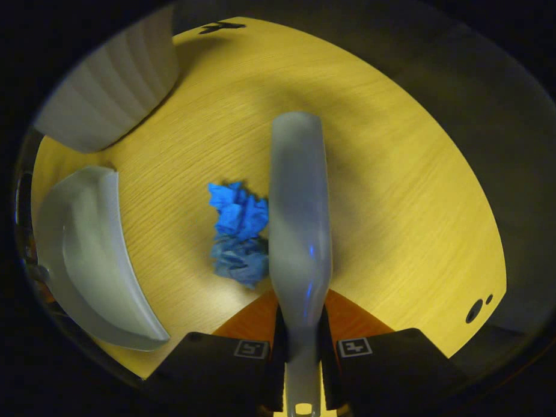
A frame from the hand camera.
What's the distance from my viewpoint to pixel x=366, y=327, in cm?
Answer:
7.4 cm
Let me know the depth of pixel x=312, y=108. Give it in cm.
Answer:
17.5 cm
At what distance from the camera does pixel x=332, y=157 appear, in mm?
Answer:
169 mm
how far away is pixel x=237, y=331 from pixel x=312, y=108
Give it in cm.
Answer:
22.2 cm
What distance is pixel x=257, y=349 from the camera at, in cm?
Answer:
6.0 cm
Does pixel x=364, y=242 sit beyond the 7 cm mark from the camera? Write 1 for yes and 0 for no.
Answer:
1
